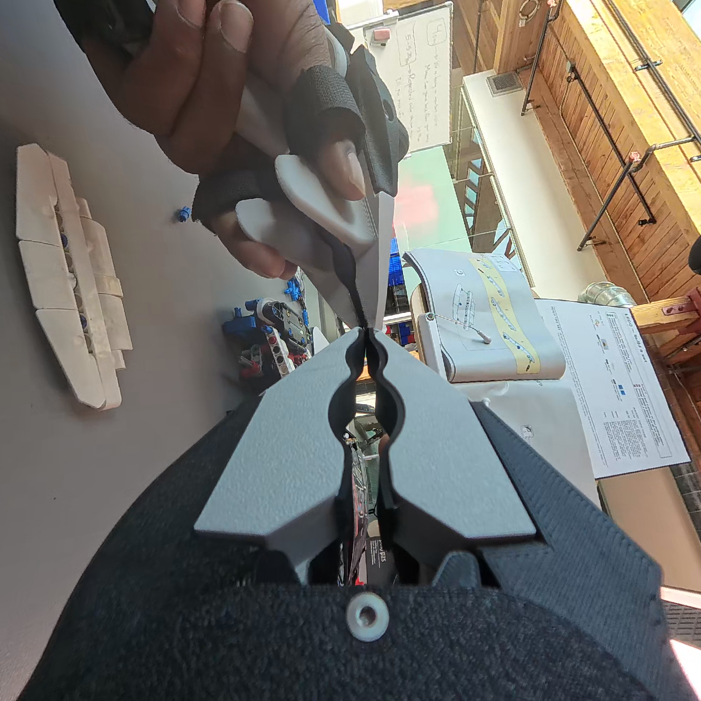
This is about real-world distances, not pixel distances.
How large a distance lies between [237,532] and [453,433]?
0.050m

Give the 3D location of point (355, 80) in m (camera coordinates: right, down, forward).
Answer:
(0.003, -0.121, 0.168)

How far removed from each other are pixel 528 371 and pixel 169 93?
1.599ft

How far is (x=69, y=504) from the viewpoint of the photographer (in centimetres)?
13.2

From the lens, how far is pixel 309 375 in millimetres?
105

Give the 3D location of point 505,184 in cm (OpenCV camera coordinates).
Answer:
(210.6, -221.3, 484.8)

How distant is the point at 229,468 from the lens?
0.076m

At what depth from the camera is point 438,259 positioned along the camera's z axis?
0.569m

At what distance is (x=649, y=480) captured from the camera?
2999mm

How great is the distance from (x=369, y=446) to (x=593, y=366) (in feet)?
1.312

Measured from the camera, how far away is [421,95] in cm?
287.2

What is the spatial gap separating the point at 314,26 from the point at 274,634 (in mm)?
195

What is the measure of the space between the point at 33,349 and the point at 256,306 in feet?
0.505

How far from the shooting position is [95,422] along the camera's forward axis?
15.0 cm

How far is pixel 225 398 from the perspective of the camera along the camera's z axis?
25.1 cm

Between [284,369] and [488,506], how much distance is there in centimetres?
21.5

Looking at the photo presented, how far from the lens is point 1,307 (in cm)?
12.6

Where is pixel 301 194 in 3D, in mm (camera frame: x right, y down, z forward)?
(-17, -57, 138)
